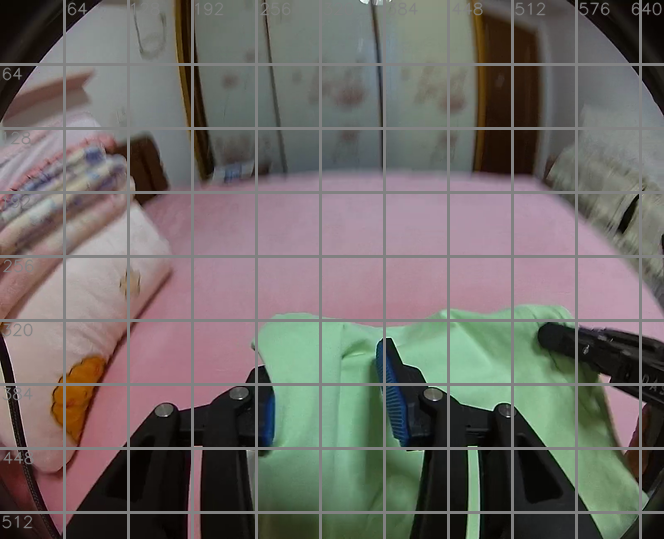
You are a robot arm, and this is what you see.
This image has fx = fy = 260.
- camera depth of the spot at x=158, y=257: 0.48 m.
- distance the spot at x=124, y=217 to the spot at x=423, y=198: 0.89 m.
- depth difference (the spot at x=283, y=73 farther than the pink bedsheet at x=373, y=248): 0.66 m.
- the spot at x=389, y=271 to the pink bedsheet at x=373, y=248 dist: 0.09 m.
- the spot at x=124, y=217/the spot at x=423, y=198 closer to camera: The spot at x=124, y=217.
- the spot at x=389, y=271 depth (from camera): 0.54 m.
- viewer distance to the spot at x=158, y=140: 1.19 m.
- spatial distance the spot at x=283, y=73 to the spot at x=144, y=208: 1.22 m.
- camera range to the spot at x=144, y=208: 1.02 m.
